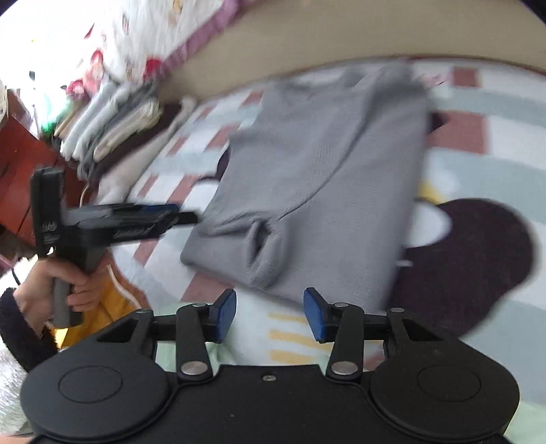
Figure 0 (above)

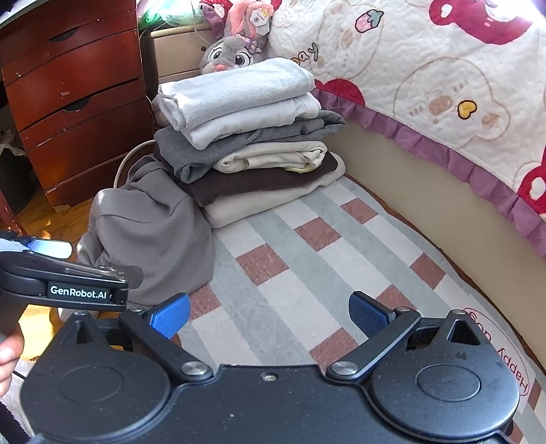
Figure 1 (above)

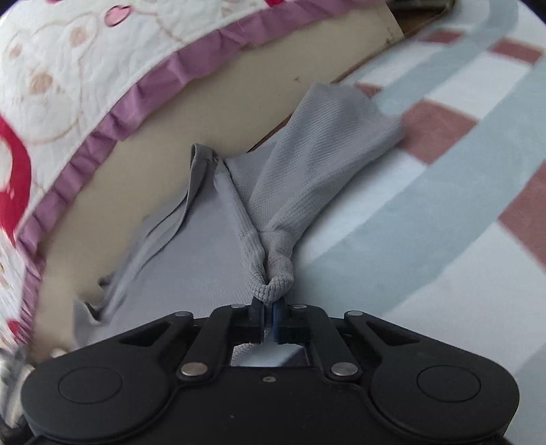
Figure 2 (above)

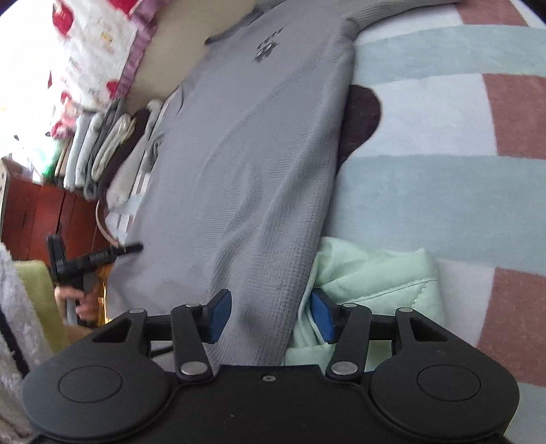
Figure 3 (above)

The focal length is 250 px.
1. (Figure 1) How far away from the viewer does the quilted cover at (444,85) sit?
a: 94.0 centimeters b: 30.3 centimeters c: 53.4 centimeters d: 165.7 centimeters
b
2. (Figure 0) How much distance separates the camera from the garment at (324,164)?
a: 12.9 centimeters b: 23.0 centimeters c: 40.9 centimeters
b
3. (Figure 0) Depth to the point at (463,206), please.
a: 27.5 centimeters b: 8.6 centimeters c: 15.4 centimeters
c
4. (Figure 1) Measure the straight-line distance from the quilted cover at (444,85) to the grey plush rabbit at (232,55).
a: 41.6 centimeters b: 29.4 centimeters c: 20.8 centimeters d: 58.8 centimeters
d
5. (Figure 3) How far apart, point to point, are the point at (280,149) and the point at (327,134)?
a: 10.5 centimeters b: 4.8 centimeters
b
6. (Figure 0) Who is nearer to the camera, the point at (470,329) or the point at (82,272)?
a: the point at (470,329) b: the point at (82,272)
a
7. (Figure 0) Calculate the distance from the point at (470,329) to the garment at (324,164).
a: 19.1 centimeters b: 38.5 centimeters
a
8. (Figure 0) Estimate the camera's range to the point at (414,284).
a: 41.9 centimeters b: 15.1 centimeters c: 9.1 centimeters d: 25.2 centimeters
b
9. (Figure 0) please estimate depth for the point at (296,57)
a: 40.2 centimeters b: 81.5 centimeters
a
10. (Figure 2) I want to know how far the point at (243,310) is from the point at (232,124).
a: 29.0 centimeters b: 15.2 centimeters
a
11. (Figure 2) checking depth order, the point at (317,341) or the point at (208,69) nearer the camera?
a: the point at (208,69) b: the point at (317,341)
b
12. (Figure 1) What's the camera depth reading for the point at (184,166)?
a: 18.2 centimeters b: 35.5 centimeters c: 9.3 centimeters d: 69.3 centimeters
b
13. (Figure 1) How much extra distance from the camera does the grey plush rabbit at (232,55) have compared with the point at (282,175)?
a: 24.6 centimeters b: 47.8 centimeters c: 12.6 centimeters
c
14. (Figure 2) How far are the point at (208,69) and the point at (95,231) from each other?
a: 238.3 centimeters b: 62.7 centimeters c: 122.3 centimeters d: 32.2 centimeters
d
